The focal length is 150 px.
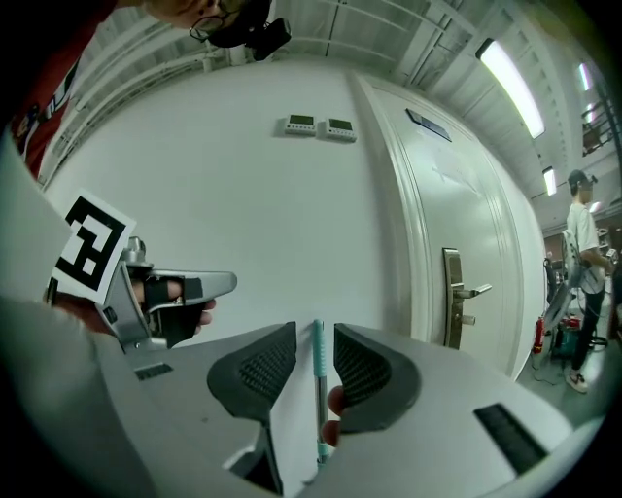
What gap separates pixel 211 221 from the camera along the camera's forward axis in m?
0.258

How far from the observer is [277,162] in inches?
12.14

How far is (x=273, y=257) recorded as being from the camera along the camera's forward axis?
26.2 cm

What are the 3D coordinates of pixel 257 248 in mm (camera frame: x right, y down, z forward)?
(-104, 0, 261)

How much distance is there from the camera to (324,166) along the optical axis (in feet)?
1.063

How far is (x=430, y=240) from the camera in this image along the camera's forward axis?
0.335m

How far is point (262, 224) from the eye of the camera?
272 mm

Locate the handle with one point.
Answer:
[318,389]

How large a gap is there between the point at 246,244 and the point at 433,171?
0.639 m

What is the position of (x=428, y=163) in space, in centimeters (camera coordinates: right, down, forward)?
(41.7, -30.8, 41.3)

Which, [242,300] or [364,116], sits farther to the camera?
[364,116]

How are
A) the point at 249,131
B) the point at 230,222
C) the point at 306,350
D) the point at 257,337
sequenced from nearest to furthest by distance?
the point at 257,337 < the point at 306,350 < the point at 230,222 < the point at 249,131

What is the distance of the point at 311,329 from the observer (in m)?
0.243

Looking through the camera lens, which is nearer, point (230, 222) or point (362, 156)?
point (230, 222)

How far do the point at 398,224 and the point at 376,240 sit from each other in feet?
0.231

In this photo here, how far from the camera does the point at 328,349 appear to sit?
238 mm

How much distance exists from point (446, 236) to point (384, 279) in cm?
27.8

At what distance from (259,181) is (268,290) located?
22.6cm
